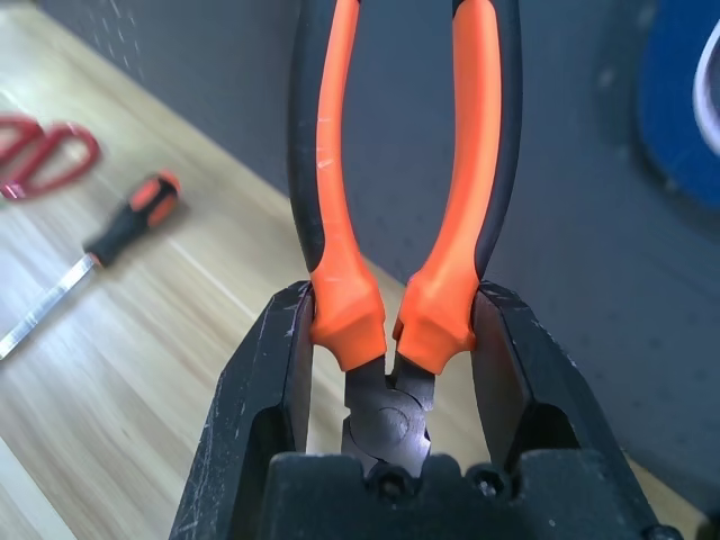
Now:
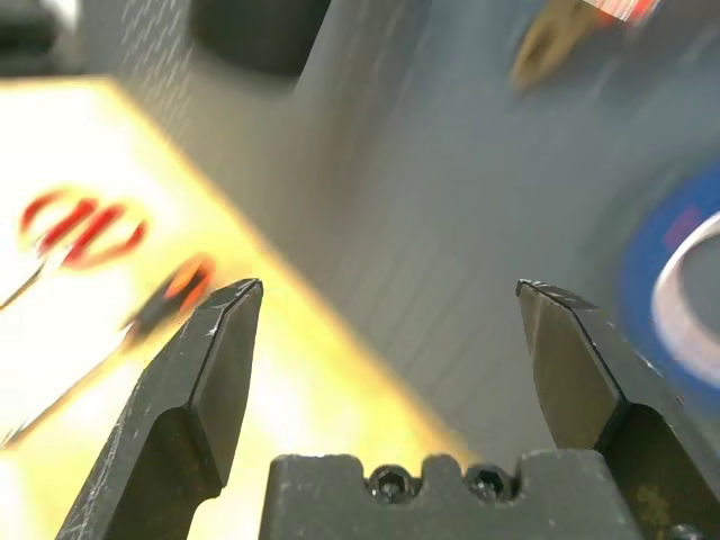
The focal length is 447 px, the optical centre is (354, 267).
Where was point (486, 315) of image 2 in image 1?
hidden
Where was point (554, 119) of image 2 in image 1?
out of view
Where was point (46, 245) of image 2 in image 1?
out of view
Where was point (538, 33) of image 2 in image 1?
out of view
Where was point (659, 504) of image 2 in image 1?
on the gripper
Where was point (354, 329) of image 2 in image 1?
hidden
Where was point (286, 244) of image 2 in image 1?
[254, 144]
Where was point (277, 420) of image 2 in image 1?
hidden
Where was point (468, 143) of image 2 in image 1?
out of view
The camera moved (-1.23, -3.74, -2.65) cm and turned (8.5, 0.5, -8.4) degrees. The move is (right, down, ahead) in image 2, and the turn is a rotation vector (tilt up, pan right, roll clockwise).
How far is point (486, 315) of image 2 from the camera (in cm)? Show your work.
Same point in image 1: hidden, so can't triangulate
Depth ≈ 28.4 cm
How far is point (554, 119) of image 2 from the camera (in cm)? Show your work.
Same point in image 1: out of view, so can't triangulate
Depth ≈ 22.1 cm
